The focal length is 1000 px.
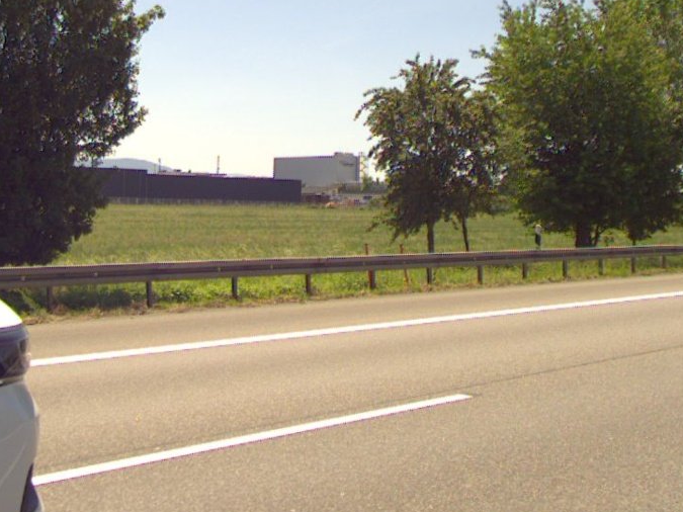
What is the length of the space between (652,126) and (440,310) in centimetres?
2825

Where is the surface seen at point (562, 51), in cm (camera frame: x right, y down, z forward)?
(795, -731, 3894)

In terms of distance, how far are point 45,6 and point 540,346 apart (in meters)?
12.8

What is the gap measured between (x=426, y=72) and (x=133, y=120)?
47.7ft

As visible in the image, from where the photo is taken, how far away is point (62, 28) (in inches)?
793

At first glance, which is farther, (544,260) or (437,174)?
(437,174)

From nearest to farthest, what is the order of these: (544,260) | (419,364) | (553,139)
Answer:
(419,364), (544,260), (553,139)

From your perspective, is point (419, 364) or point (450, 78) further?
point (450, 78)

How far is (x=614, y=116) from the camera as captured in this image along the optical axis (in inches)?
1542

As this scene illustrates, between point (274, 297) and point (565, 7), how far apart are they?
82.9 feet

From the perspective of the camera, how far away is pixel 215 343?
1158 centimetres

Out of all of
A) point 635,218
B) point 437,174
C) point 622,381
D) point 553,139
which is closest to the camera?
point 622,381

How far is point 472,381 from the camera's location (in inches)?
365

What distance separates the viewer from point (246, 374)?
30.4ft

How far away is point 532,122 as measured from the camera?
40300 millimetres

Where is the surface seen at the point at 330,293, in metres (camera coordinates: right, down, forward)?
(-0.26, 0.67, 18.70)

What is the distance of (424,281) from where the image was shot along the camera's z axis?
2267 centimetres

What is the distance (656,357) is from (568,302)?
288 inches

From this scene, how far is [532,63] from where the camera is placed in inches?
1609

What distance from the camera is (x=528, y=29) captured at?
38.2 metres

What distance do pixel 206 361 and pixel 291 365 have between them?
853 mm

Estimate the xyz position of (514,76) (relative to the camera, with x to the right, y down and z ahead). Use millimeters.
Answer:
(6077, -6273, 37851)

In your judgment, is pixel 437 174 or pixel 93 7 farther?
pixel 437 174
